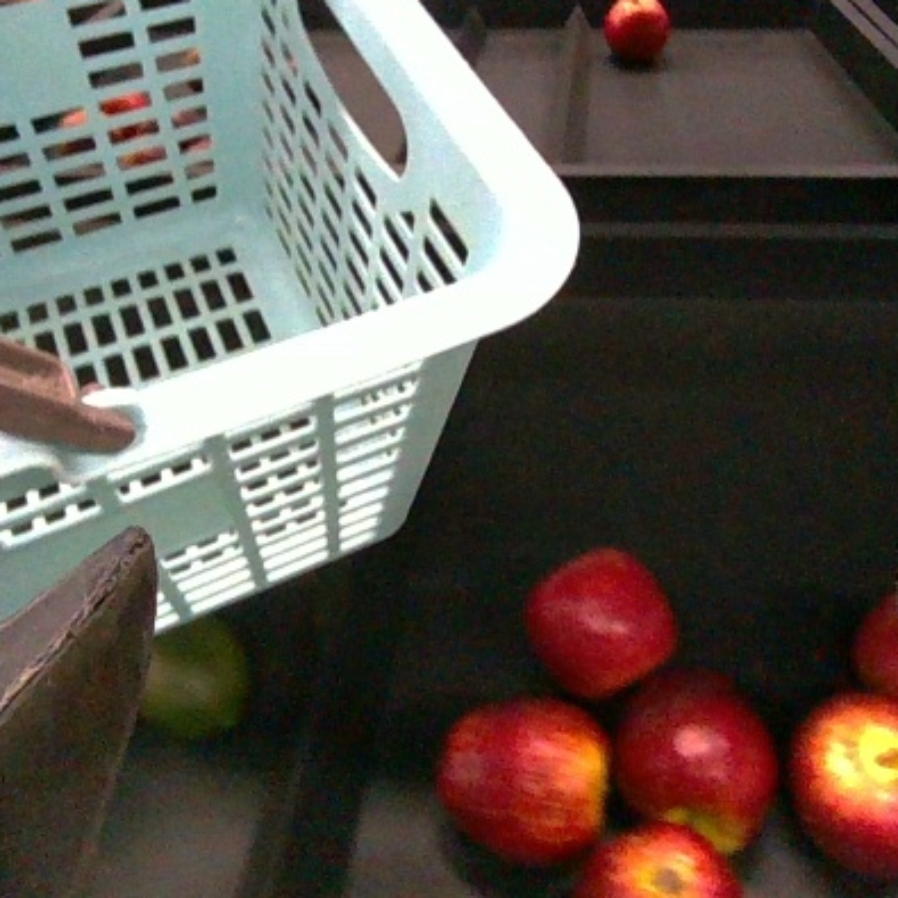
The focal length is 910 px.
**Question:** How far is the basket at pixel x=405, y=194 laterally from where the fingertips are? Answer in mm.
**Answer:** Around 24mm to the left.

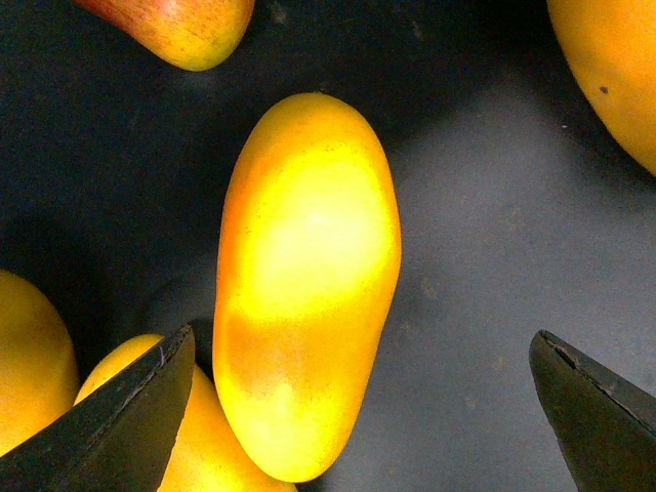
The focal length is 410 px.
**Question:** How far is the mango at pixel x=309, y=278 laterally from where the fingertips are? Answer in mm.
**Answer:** Around 13mm to the left.

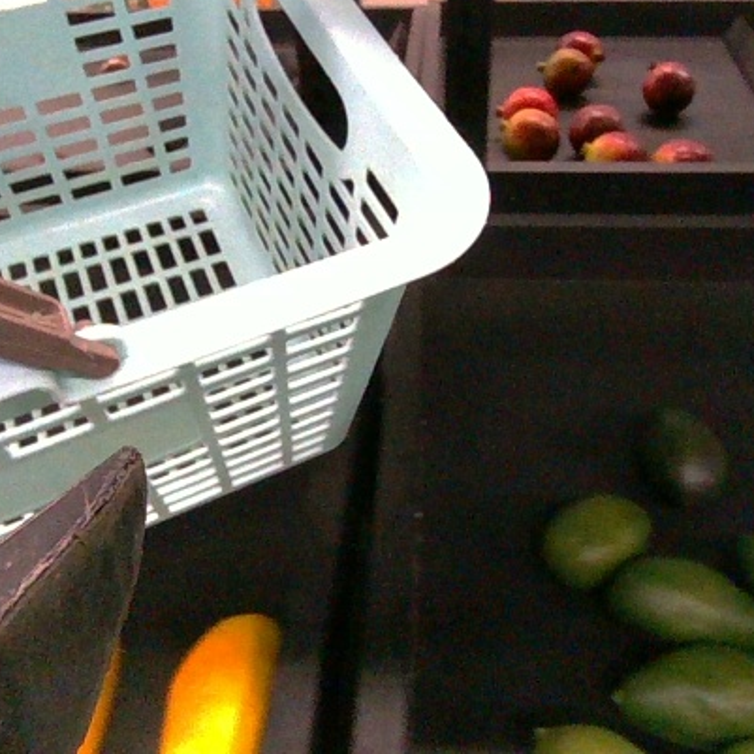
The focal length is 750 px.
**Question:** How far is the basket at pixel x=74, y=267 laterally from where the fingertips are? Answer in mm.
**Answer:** Around 196mm to the left.

